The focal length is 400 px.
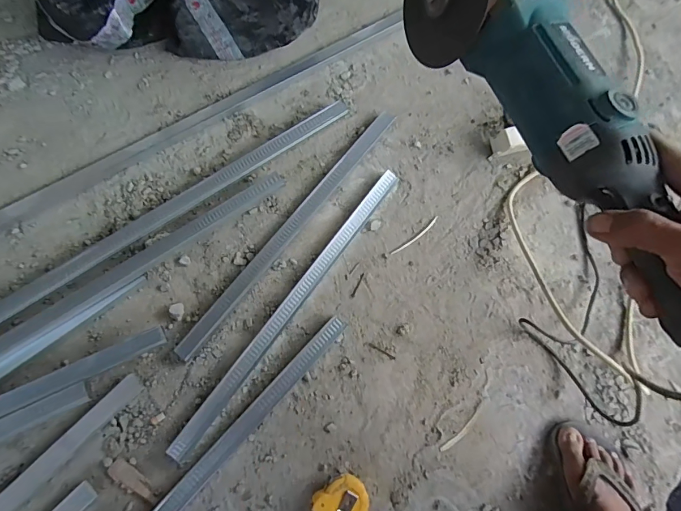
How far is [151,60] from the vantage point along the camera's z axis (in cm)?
79.7

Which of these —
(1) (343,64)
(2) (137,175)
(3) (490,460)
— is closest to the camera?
(3) (490,460)

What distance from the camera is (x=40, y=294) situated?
63.2 cm

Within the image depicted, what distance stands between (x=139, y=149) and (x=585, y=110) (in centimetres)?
71.8

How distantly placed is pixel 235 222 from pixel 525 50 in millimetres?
527

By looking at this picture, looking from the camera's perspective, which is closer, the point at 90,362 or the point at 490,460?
the point at 90,362

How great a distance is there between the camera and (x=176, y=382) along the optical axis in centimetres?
61.8

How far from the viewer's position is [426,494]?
611 millimetres

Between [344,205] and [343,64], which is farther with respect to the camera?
[343,64]

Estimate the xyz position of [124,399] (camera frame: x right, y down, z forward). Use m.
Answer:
(-0.341, 0.226, 0.599)

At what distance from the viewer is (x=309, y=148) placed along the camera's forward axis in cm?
77.1

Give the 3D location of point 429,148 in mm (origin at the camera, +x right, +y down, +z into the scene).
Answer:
(172, -210, 804)

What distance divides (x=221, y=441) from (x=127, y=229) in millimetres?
390

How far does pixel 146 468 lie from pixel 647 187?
683mm

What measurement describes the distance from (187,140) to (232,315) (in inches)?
13.99

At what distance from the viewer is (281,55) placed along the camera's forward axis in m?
0.838

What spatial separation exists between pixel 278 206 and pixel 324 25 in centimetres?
44.4

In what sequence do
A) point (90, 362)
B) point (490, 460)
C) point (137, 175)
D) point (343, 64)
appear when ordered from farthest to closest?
point (343, 64)
point (137, 175)
point (490, 460)
point (90, 362)

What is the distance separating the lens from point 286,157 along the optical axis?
0.759 m

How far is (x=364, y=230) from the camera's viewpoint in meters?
0.734

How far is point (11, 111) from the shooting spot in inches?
28.28

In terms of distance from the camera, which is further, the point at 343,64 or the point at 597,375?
the point at 343,64

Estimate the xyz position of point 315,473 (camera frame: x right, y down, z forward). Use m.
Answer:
(-0.040, 0.331, 0.607)
